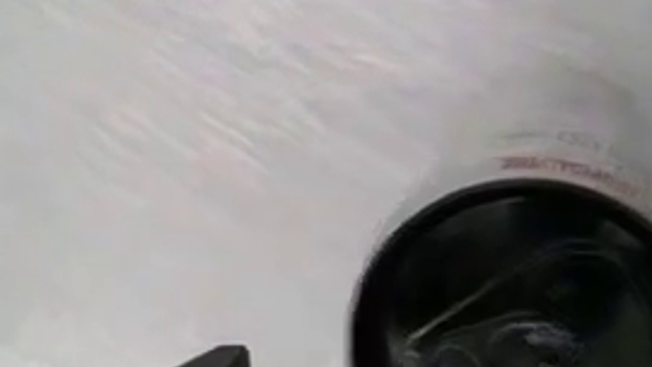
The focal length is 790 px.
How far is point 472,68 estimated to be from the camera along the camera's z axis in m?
0.252

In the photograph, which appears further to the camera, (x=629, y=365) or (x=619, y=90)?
(x=619, y=90)

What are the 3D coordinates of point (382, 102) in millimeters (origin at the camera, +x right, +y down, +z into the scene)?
(20, -27, 264)

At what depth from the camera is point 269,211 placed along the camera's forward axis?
287mm

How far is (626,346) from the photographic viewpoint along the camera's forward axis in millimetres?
107

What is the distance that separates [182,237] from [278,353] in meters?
0.057

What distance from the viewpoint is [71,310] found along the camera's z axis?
0.324 meters

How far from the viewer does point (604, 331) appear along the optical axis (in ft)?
0.354

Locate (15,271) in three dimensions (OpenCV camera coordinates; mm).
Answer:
(-122, 36, 329)

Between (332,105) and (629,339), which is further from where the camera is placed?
(332,105)

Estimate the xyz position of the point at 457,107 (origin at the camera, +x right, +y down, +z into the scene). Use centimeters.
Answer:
(4.4, -2.5, 25.6)

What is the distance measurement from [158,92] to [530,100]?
0.429 feet

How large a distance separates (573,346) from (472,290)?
0.017 m

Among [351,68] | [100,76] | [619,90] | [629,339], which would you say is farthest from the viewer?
[100,76]

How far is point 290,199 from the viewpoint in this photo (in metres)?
0.283

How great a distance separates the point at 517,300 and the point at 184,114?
0.198 meters

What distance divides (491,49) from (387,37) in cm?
3.4

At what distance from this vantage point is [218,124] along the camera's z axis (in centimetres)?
28.6

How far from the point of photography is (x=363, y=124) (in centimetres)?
26.8

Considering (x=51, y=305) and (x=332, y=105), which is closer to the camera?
(x=332, y=105)

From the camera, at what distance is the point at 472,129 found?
256 millimetres

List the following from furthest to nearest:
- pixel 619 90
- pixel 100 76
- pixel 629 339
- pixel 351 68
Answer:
pixel 100 76, pixel 351 68, pixel 619 90, pixel 629 339

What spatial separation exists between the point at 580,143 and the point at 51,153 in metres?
0.195
